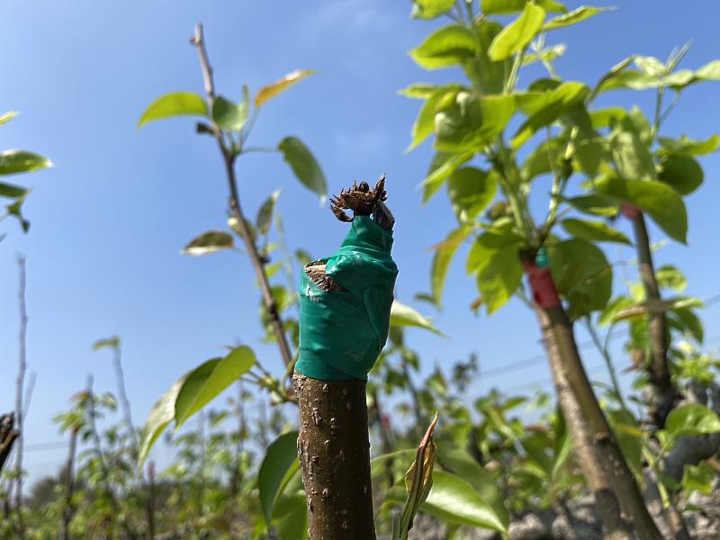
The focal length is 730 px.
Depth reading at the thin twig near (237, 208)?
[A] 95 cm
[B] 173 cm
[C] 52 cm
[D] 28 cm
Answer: [C] 52 cm
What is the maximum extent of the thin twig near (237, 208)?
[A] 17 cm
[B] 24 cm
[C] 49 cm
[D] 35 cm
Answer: [B] 24 cm
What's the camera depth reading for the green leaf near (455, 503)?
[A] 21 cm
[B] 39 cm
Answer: [B] 39 cm
